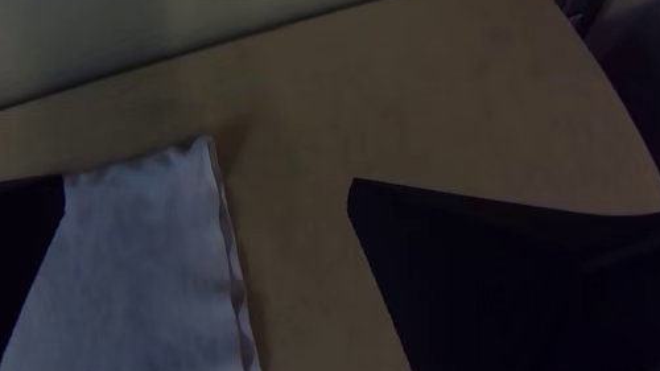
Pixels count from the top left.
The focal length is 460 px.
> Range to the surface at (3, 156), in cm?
Approx. 26.1 cm
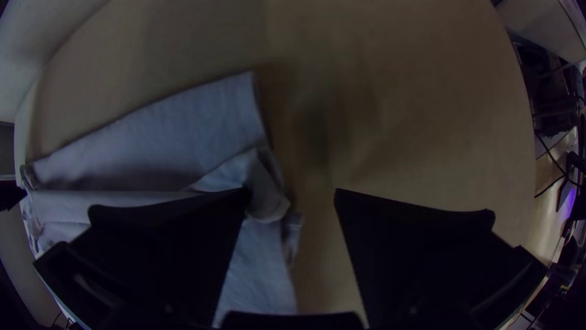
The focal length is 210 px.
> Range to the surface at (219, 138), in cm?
Approx. 11.7 cm
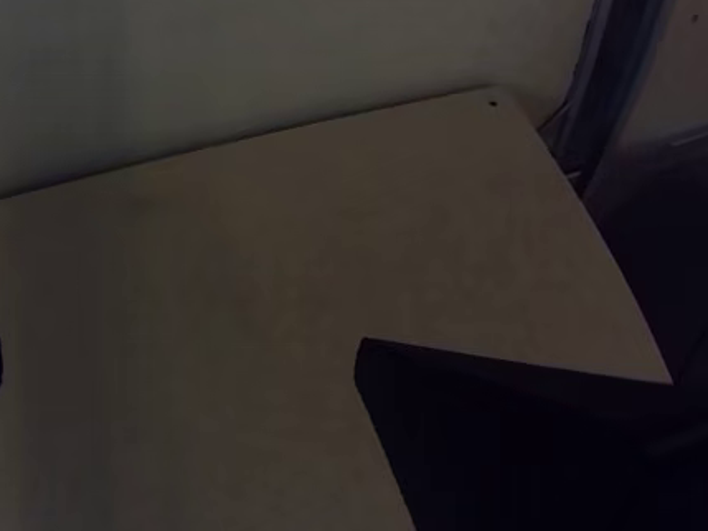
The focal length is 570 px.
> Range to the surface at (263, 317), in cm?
Approx. 34.4 cm
